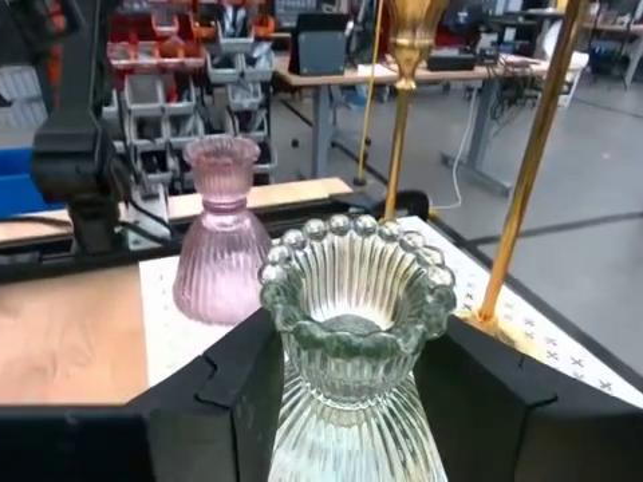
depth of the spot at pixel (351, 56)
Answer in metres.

2.298 m

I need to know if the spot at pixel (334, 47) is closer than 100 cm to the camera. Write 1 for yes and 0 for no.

0

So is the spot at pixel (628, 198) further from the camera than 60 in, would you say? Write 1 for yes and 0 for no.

1

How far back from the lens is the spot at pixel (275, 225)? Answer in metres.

0.595 m

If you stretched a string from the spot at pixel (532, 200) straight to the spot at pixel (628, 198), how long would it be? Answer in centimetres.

63.6 cm

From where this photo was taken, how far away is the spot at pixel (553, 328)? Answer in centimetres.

24.5 cm

